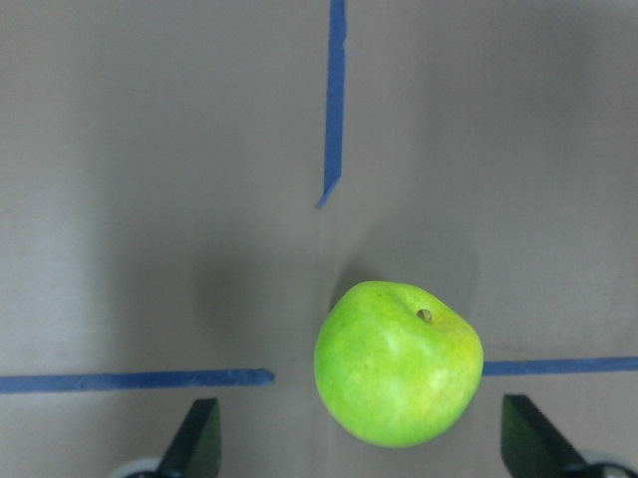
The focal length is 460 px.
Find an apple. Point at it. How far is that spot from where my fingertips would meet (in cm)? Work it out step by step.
Where the fingertips would meet: at (357, 406), depth: about 16.0 cm
Apple: at (400, 358), depth: about 20.1 cm
Forward = object depth - fingertip depth = 20.1 - 16.0 = 4.1 cm
Right of the fingertips: about 2.2 cm
Down from the fingertips: about -0.6 cm
Straight-line distance = sqrt(forward^2 + right^2 + down^2) = sqrt(4.1^2 + 2.2^2 + (-0.6)^2) = 4.7 cm
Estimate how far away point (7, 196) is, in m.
0.236
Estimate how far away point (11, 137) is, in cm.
23.2
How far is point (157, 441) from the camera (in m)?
0.265
